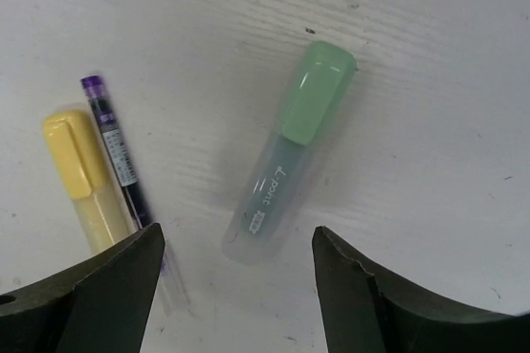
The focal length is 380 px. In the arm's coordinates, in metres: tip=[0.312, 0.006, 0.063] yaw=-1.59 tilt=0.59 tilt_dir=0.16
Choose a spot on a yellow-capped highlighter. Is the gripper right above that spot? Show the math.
Yellow-capped highlighter: at (68, 129)
Going straight down, the gripper lands at: (252, 194)
Gap right in the image ~ -0.092 m
Gap up in the image ~ 0.034 m
Image right, in the arm's axes = (cos(yaw), sin(yaw)) = (cos(-1.59), sin(-1.59)) = (-0.019, -1.000)
Image up, in the arm's axes = (-sin(yaw), cos(yaw)) = (1.000, -0.019)
Move = gap right * image right + gap up * image up = -0.092 * (-0.019, -1.000) + 0.034 * (1.000, -0.019) = (0.036, 0.091) m
Goal = tip + move = (0.312, 0.006) + (0.036, 0.091) = (0.348, 0.097) m
Distance to move = sqrt(0.036**2 + 0.091**2) = 0.098 m
Lined up (within 0.02 m)? 0.098 >= 0.02, so no
